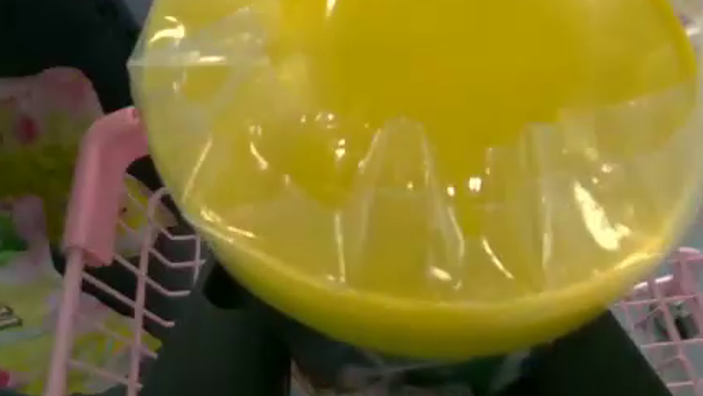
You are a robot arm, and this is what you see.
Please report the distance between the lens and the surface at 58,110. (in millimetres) 362
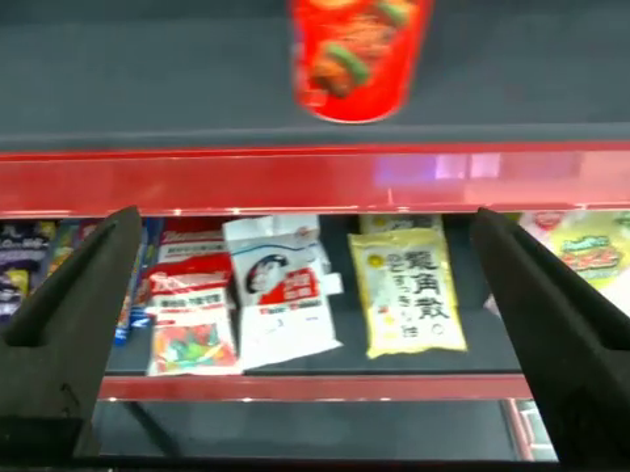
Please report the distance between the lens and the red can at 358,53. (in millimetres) 213
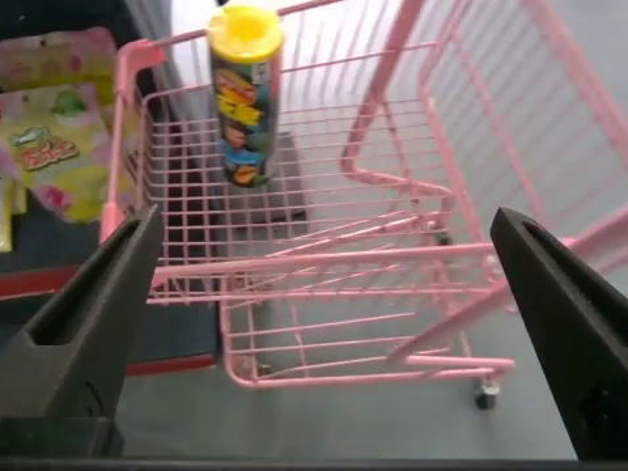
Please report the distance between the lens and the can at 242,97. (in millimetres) 422
